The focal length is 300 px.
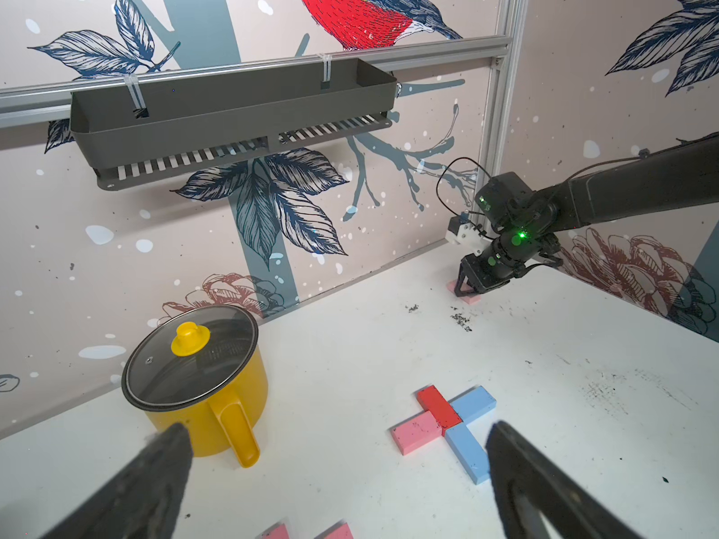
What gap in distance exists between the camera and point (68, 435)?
1.412ft

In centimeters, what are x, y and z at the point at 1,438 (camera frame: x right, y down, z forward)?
(-57.8, 25.5, 44.7)

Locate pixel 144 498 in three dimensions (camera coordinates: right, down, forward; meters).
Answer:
(-0.053, 0.052, 0.071)

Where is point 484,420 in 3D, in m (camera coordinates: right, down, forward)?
(0.169, 0.195, 0.436)

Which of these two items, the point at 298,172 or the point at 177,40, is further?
the point at 298,172

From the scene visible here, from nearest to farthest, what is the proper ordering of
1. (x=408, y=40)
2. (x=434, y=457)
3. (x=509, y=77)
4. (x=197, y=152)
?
(x=197, y=152) < (x=434, y=457) < (x=408, y=40) < (x=509, y=77)

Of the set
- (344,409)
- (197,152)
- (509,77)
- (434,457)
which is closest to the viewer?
(197,152)

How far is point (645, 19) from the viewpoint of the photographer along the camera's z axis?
0.505 metres

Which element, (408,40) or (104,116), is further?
(408,40)

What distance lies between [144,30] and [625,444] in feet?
2.622

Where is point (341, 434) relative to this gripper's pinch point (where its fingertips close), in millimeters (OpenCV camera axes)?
(-20, 166, 329)

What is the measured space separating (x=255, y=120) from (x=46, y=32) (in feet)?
0.908

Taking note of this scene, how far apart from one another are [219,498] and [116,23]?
0.582 m

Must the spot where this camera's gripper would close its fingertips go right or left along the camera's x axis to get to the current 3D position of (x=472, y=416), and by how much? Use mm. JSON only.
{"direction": "right", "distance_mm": 159}

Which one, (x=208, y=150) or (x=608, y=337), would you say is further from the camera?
(x=608, y=337)

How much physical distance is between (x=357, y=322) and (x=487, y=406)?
25.8 cm

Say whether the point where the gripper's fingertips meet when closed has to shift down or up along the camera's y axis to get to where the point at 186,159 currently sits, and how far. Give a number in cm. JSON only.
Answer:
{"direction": "up", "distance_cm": 17.0}

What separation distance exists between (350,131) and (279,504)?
458mm

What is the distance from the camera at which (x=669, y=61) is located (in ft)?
1.633

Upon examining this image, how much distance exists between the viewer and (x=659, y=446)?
40.5cm

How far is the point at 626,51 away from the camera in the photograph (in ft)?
1.756

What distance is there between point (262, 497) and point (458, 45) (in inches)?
31.09

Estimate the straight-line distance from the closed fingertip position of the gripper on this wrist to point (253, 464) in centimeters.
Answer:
34.7

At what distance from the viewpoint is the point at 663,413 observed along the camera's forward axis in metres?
0.438

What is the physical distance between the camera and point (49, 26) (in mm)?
331

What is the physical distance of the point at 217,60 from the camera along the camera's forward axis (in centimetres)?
43.9

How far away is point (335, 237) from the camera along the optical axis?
2.251 ft
